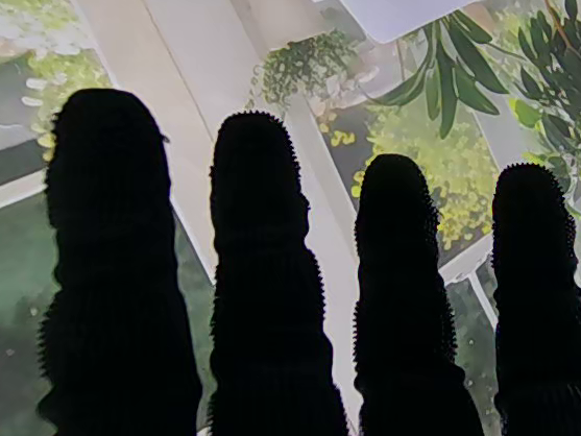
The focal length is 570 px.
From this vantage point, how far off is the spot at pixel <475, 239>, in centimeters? 55.5
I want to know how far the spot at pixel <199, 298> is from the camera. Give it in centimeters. 45.4
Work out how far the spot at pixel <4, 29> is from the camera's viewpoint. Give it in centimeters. 40.5
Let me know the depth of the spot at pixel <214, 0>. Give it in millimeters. 466
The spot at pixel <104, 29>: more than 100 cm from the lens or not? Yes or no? No
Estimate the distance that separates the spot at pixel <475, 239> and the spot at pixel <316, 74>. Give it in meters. 0.227
